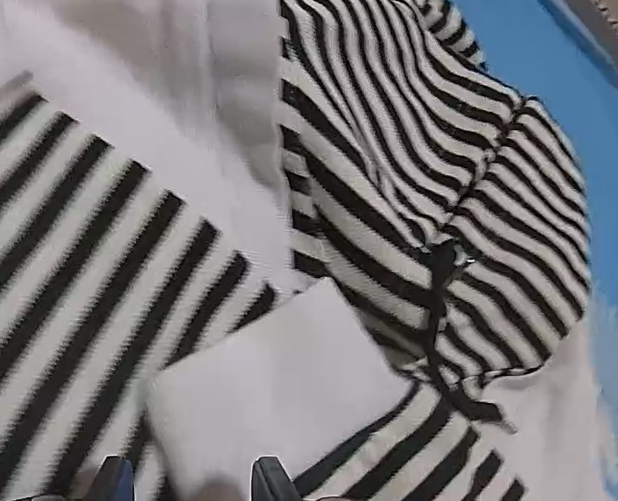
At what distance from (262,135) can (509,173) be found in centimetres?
17.1

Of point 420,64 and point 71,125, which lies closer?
point 71,125

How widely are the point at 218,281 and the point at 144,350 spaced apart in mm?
41

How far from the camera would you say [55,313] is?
18.4 cm

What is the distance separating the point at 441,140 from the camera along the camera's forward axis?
34.0cm

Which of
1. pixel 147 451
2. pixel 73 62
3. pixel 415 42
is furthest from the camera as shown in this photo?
pixel 415 42

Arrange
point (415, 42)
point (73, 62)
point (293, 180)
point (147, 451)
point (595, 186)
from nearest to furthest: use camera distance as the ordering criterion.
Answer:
1. point (147, 451)
2. point (73, 62)
3. point (293, 180)
4. point (415, 42)
5. point (595, 186)

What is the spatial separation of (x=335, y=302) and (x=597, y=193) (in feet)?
1.418

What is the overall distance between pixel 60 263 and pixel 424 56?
24.5 centimetres

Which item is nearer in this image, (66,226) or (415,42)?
(66,226)

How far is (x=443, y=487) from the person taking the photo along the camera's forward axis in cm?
24.4

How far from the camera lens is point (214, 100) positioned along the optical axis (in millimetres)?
253

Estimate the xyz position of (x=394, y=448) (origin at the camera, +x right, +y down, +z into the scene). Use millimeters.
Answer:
(35, 76, 244)

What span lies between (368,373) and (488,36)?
1.383 ft

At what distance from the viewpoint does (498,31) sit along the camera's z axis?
597 mm

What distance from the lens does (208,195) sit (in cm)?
24.3

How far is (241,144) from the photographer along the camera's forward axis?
0.850 ft

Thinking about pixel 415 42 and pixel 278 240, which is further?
pixel 415 42

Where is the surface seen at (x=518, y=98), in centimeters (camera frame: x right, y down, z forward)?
(13.2, -9.5, 38.5)

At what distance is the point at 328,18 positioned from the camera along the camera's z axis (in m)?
0.277

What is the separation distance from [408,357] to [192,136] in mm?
128

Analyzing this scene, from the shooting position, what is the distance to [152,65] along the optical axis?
0.244m

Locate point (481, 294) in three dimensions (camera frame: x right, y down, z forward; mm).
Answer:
(89, 21, 329)
